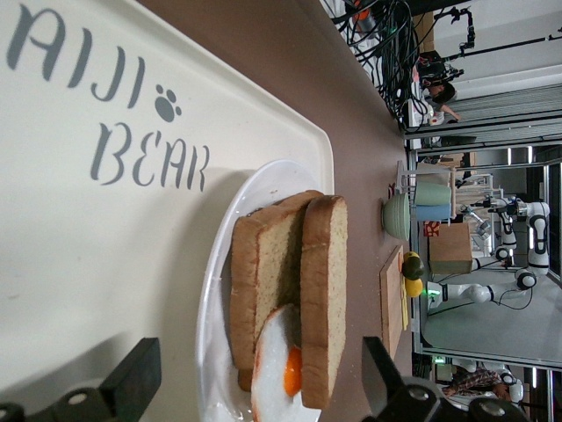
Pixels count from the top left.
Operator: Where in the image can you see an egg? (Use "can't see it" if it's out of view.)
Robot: x=281, y=369
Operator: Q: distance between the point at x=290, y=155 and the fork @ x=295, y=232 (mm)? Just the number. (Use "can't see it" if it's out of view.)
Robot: can't see it
